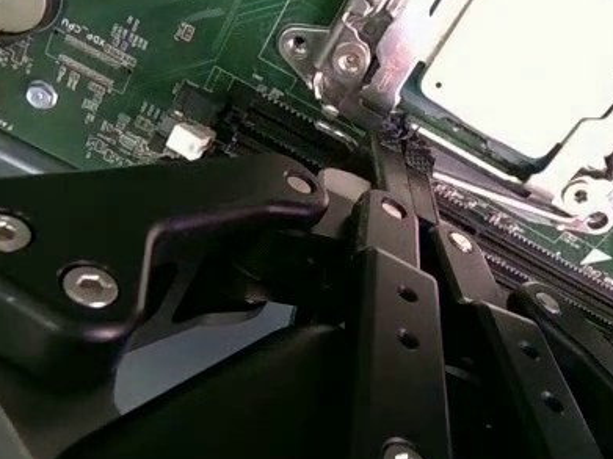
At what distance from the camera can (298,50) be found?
0.15 m

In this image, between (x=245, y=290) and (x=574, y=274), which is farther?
(x=574, y=274)

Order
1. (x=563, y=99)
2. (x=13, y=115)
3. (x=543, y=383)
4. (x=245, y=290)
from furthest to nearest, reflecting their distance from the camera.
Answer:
(x=13, y=115), (x=563, y=99), (x=245, y=290), (x=543, y=383)

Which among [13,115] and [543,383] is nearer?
[543,383]

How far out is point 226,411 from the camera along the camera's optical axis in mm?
72

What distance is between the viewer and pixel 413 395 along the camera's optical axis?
74 mm

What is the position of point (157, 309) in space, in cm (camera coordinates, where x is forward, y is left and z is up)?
(9.4, 2.2, -1.2)

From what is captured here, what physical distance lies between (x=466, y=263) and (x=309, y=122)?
6.3cm

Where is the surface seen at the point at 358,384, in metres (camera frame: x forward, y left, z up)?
(0.072, -0.006, -0.018)

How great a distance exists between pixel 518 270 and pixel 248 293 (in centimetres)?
9.8

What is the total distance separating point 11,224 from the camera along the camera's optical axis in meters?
0.07

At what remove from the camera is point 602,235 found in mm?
169

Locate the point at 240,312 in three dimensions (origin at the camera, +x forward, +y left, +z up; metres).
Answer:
(0.109, 0.011, -0.014)

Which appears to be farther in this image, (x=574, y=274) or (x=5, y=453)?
(x=574, y=274)

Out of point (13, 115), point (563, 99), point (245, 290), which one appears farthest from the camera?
point (13, 115)

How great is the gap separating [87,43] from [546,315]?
0.13 m

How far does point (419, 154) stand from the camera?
15.1 centimetres

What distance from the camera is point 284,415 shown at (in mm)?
74

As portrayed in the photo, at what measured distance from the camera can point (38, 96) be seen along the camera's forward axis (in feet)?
0.54

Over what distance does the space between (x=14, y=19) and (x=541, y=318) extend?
13.6 cm

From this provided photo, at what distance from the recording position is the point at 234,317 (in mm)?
110

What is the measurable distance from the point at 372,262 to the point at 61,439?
4.9 cm
